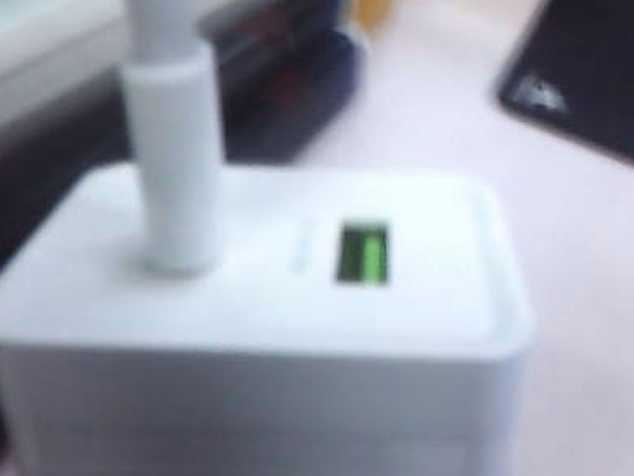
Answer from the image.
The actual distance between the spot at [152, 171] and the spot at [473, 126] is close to 10.6 inches.
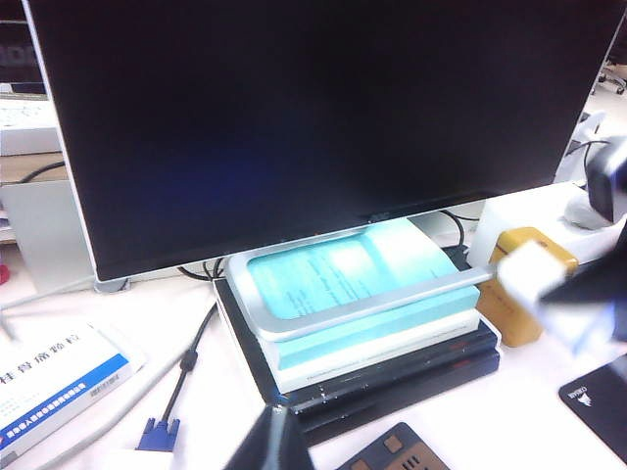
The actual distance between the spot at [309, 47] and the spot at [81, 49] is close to 5.8 inches.
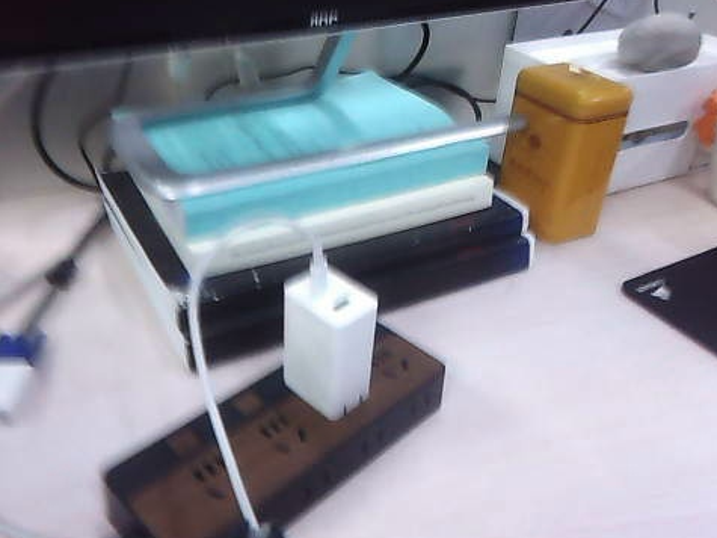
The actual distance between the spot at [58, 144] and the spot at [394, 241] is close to 12.8 inches.
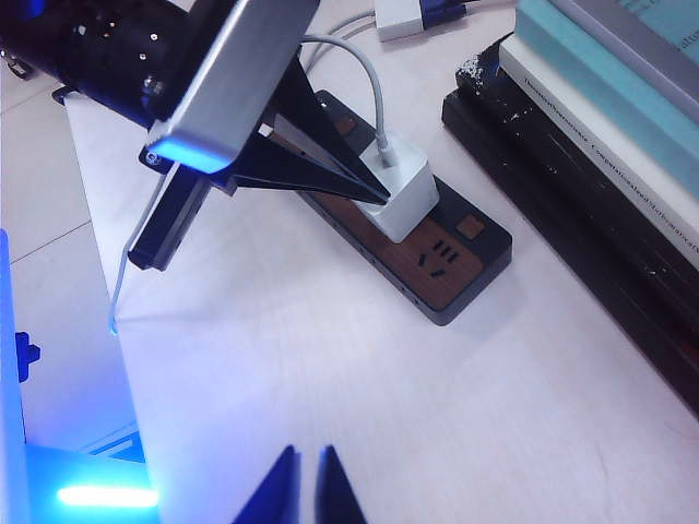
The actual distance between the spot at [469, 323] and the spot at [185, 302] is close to 8.4 inches.
